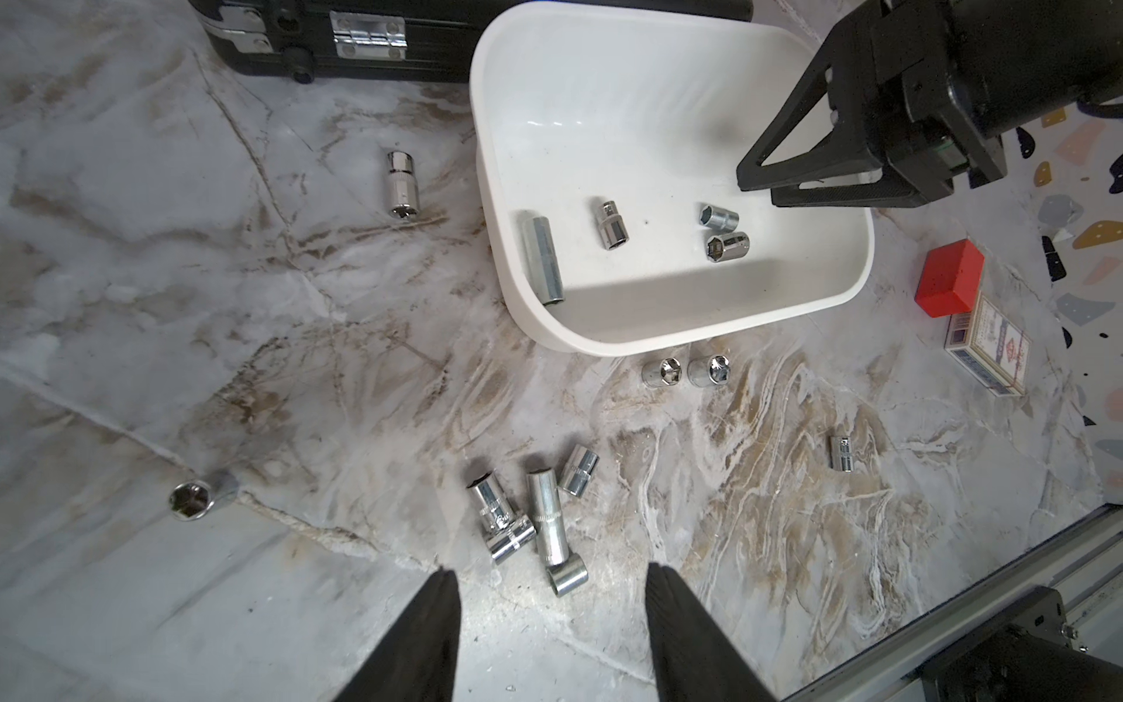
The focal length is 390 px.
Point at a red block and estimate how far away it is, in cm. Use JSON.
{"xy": [953, 264], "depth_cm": 35.2}
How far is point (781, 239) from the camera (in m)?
0.30
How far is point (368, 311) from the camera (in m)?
0.21
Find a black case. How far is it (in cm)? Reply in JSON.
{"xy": [446, 25], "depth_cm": 19.4}
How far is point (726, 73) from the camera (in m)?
0.26
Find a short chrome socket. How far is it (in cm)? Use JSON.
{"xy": [727, 247], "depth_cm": 27.5}
